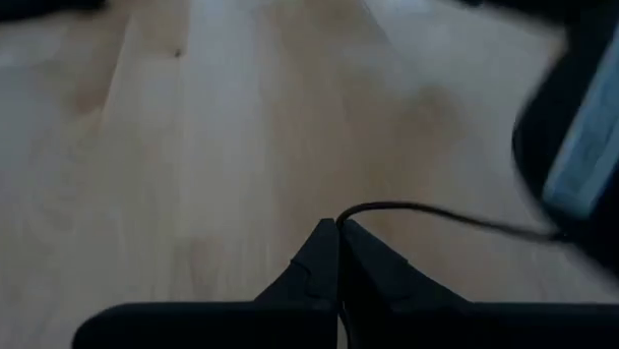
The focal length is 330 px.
**Any idea how far the spot at <538, 244> is from the spot at <21, 337>?
(1) 19 centimetres
(2) 13 centimetres**
(1)

**Let me know the depth of the spot at <235, 37>.
(1) 78 centimetres
(2) 42 centimetres
(3) 22 centimetres
(4) 12 centimetres**
(3)

**The spot at <350, 34> is further than the spot at <266, 295> by how much?
(1) 8 centimetres
(2) 16 centimetres**
(2)

